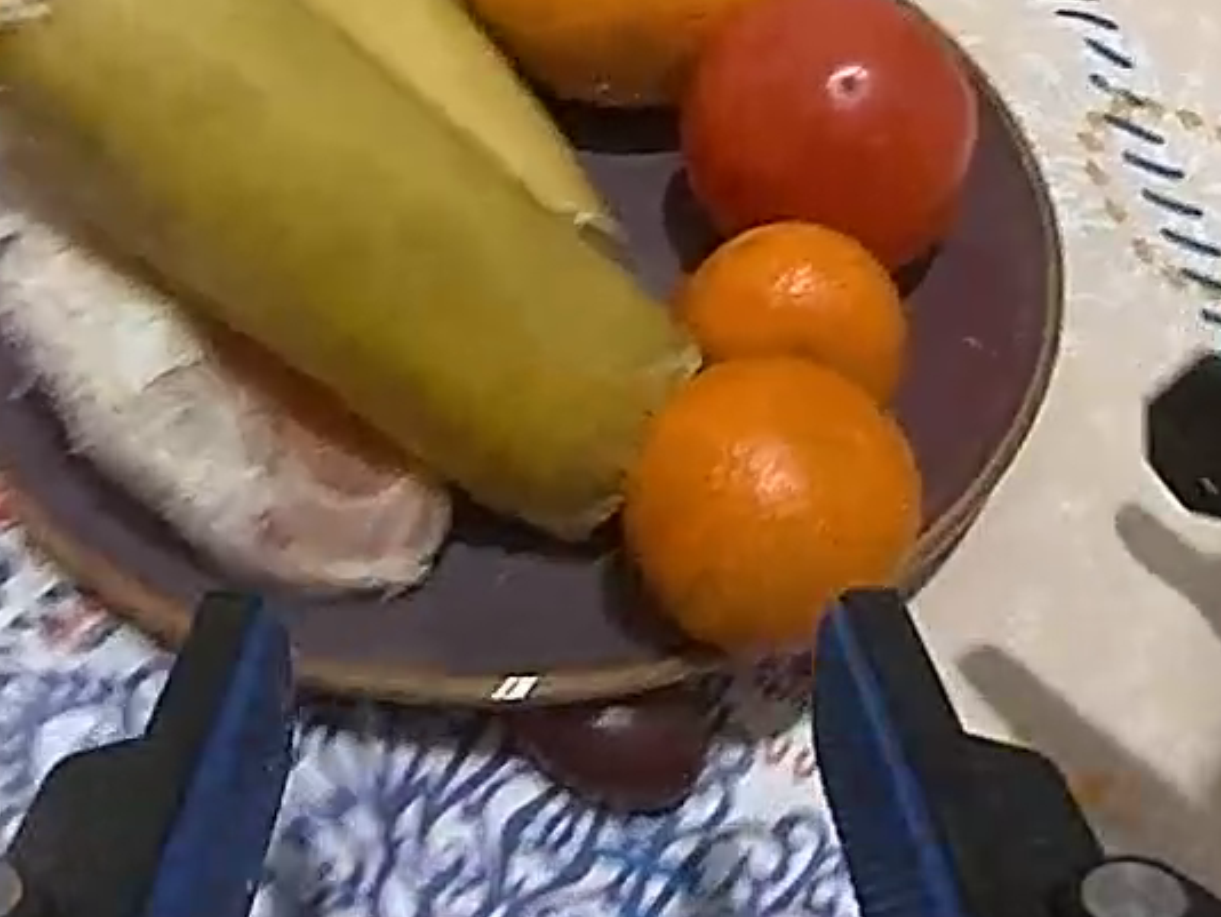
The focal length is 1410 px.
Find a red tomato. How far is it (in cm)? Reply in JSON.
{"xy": [828, 101], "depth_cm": 21.6}
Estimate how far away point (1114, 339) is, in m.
0.25
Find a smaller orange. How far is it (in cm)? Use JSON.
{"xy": [789, 286], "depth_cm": 20.1}
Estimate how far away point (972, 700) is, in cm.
20.1
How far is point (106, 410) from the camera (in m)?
0.17
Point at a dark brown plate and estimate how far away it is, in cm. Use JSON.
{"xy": [524, 616], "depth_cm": 18.6}
